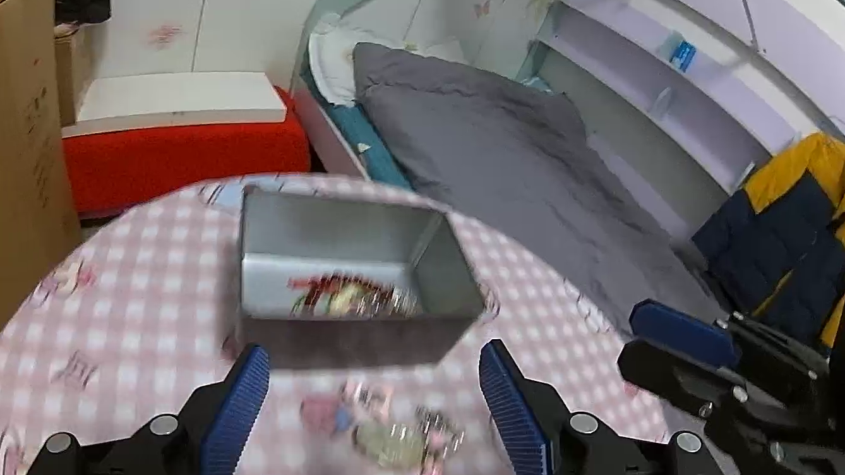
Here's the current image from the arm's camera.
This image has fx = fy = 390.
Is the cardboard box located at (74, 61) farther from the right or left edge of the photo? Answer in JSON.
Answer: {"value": "right"}
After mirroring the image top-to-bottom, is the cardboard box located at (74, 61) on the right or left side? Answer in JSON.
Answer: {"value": "left"}
